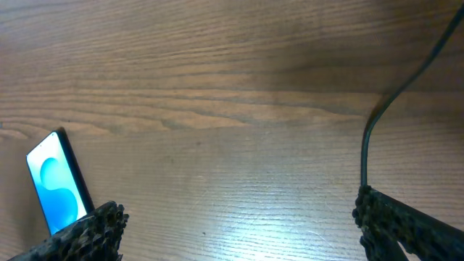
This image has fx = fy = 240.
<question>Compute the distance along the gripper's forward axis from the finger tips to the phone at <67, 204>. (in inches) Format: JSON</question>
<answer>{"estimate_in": 6.3}</answer>
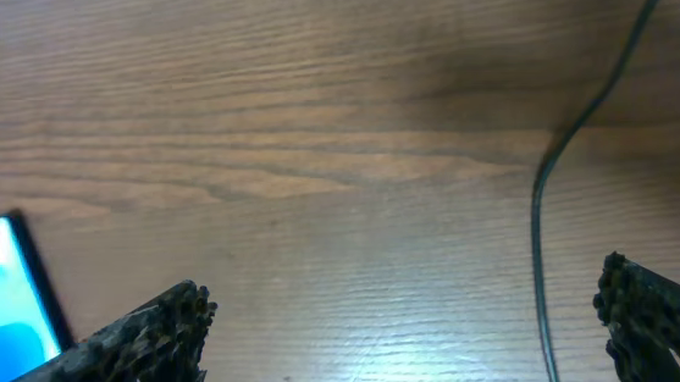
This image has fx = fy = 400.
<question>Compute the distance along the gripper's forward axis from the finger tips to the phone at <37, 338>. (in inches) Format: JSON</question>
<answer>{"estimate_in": 4.8}</answer>
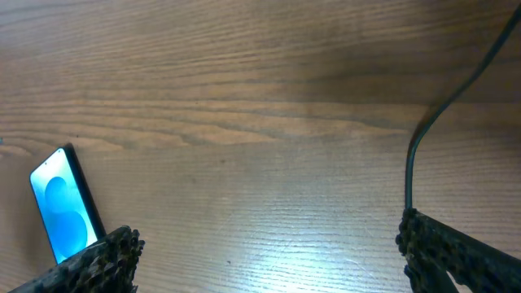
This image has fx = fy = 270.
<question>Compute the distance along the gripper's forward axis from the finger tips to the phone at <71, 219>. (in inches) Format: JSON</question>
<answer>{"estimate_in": 6.6}</answer>
